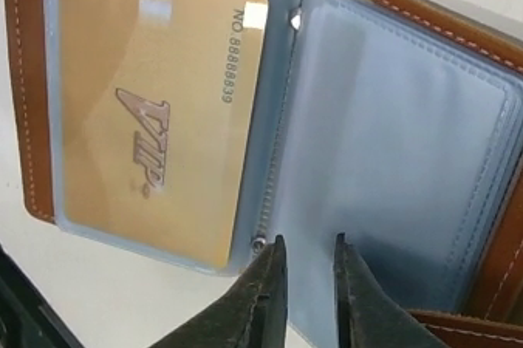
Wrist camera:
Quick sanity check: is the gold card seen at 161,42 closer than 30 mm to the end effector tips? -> No.
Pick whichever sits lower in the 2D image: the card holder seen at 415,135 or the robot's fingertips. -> The robot's fingertips.
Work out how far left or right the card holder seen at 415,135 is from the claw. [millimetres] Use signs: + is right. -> 23
